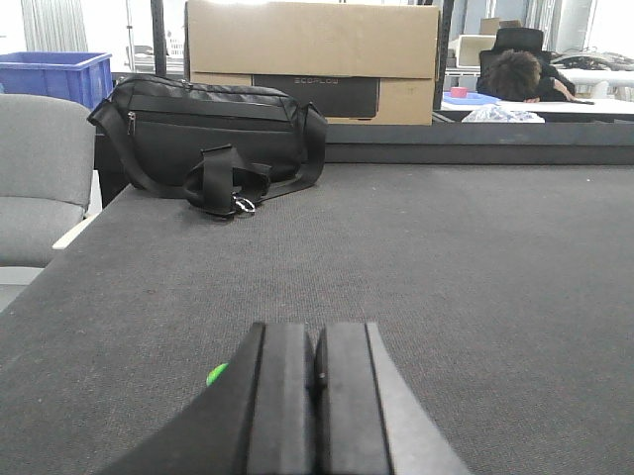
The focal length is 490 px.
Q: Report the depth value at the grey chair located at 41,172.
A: About 43.0 in.
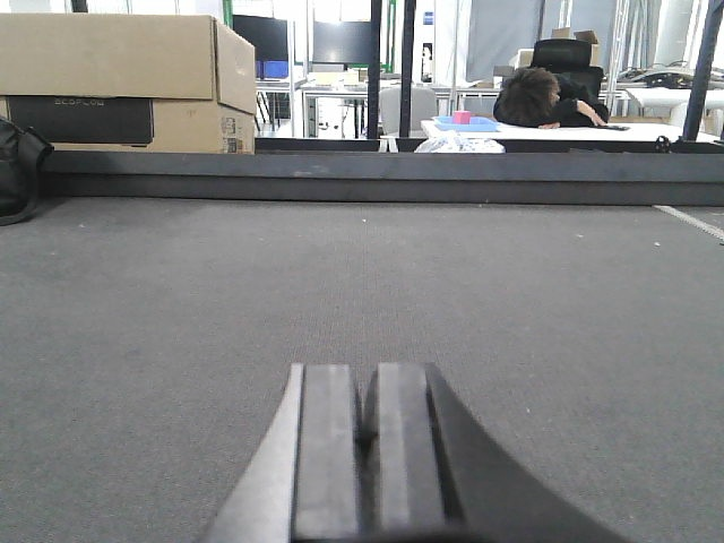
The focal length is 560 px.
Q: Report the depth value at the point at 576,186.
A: About 35.6 in.
